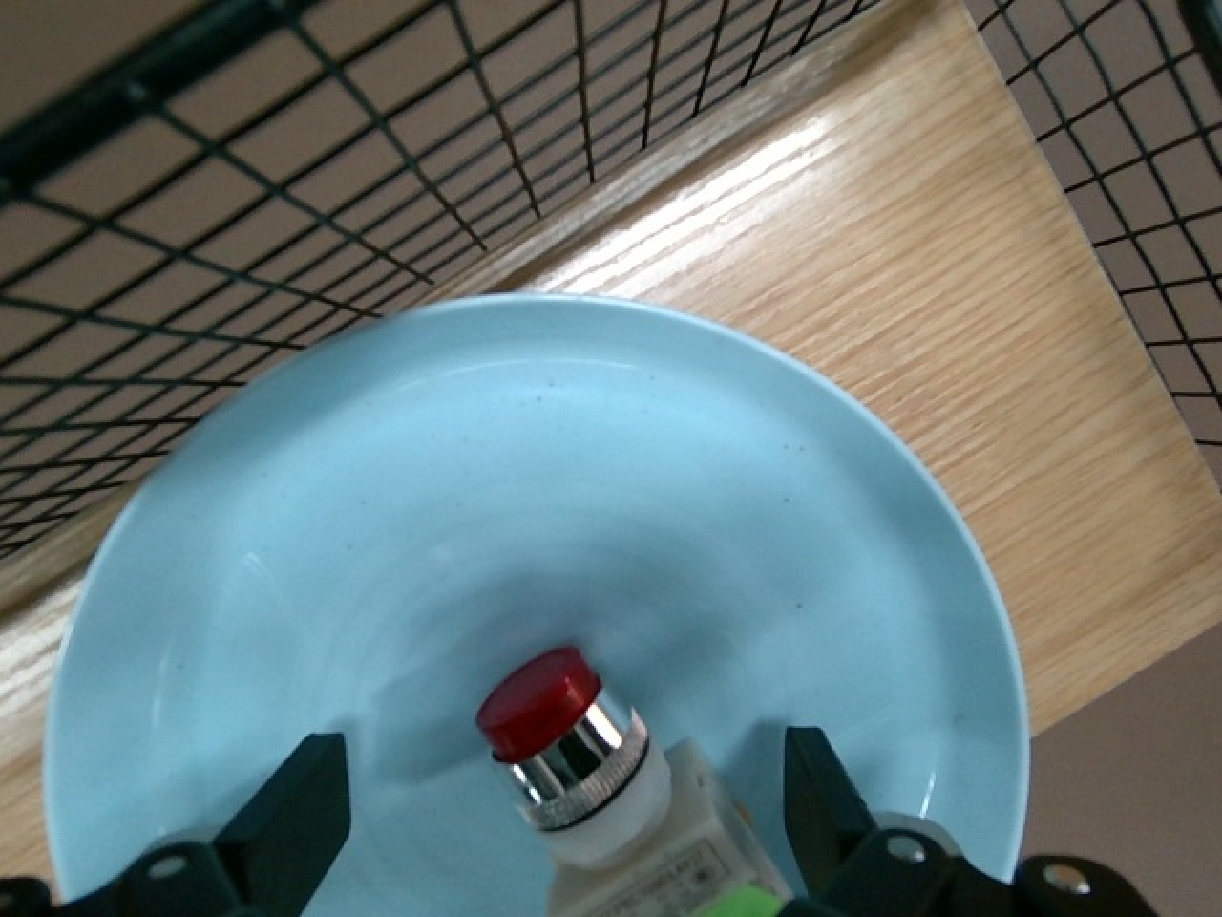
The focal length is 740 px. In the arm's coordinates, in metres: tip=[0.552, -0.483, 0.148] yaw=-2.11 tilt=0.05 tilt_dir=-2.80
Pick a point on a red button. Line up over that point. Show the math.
Red button: pixel (573, 755)
Spot straight below the gripper: (570, 746)
Offset right in the image ~ 0.002 m
Offset up in the image ~ 0.014 m
Image right, in the arm's axes = (cos(yaw), sin(yaw)) = (cos(-2.11), sin(-2.11)) = (-0.513, -0.858)
Image up, in the arm's axes = (-sin(yaw), cos(yaw)) = (0.858, -0.513)
Move = offset right * image right + offset up * image up = 0.002 * (-0.513, -0.858) + 0.014 * (0.858, -0.513) = (0.011, -0.009) m
Goal = tip + move = (0.552, -0.483) + (0.011, -0.009) = (0.563, -0.492) m
Length of the move = sqrt(0.011**2 + (-0.009)**2) = 0.014 m
Already lined up (within 0.02 m)? 0.014 < 0.02, so yes
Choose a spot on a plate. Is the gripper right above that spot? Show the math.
Plate: pixel (382, 497)
Spot straight below the gripper: (570, 746)
Offset right in the image ~ -0.036 m
Offset up in the image ~ 0.058 m
Image right, in the arm's axes = (cos(yaw), sin(yaw)) = (cos(-2.11), sin(-2.11)) = (-0.513, -0.858)
Image up, in the arm's axes = (-sin(yaw), cos(yaw)) = (0.858, -0.513)
Move = offset right * image right + offset up * image up = -0.036 * (-0.513, -0.858) + 0.058 * (0.858, -0.513) = (0.068, 0.001) m
Goal = tip + move = (0.552, -0.483) + (0.068, 0.001) = (0.620, -0.482) m
Length of the move = sqrt(0.068**2 + 0.001**2) = 0.068 m
Lined up (within 0.02 m)? 0.068 >= 0.02, so no
